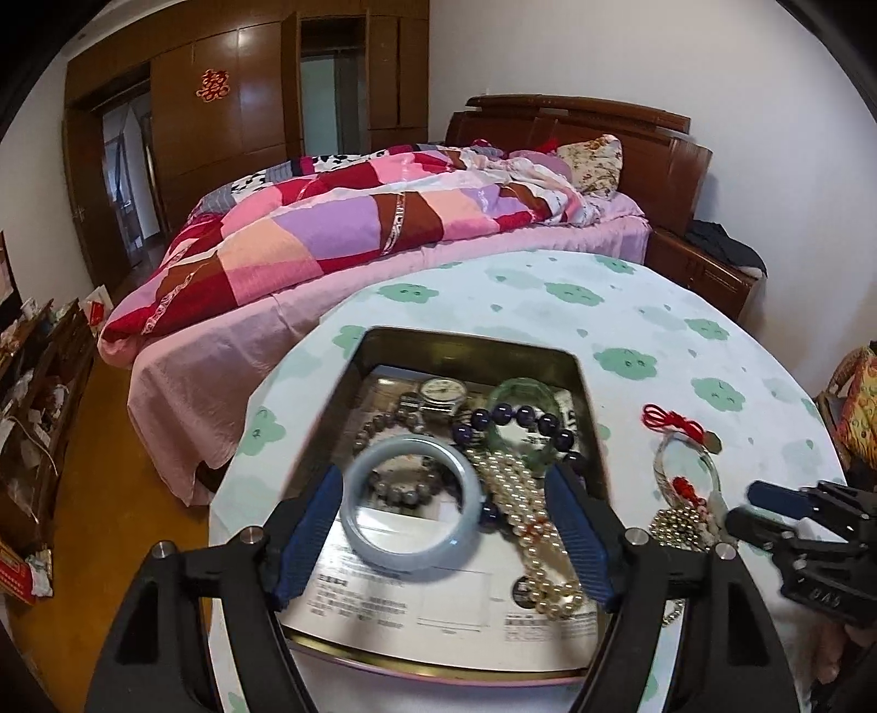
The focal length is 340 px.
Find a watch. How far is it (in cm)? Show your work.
Position in the image: (443, 397)
Edges: (418, 394), (466, 399)
Apparent size = √((466 − 418)² + (399 − 394)²) = 48 px
Actual size ≈ 3.2 cm
Depth = focal length × actual size ÷ apparent size = 340 × 3.2 ÷ 48 = 22.7 cm
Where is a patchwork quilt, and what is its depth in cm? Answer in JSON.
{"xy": [251, 241], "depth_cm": 64.6}
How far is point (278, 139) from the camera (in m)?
2.150
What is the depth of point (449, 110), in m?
2.433
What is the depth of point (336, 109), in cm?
275.4
